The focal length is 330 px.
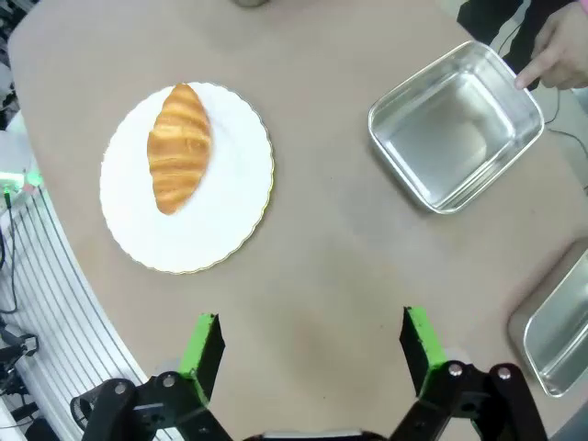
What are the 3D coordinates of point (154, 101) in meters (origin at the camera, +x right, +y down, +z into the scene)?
(-0.173, -0.158, 0.365)

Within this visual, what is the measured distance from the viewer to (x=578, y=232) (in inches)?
11.88

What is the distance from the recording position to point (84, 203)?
1.264 feet

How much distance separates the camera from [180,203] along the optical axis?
34.6 centimetres

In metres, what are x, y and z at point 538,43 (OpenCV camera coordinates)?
(0.299, -0.226, 0.276)

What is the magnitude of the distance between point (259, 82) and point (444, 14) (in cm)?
26.3

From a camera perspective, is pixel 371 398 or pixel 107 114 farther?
pixel 107 114

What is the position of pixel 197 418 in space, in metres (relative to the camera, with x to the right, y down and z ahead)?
(-0.028, 0.055, 0.082)

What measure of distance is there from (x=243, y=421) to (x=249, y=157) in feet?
1.006

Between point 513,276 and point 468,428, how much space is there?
0.194 meters

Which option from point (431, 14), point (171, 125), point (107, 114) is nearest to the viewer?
point (171, 125)

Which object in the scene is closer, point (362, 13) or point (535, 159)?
point (535, 159)

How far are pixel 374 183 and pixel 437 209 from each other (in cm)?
8.2

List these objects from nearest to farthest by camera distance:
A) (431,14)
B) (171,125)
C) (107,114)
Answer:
(171,125)
(431,14)
(107,114)

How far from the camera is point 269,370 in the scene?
1.131ft

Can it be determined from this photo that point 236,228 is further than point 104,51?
No

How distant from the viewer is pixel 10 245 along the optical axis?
1.848 feet

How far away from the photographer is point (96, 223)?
38.1cm

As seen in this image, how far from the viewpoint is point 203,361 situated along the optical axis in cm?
11.3

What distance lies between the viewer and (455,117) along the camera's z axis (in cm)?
33.3

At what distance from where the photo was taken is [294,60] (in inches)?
14.16

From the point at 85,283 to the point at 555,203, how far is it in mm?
755

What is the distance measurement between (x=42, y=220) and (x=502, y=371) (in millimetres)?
768
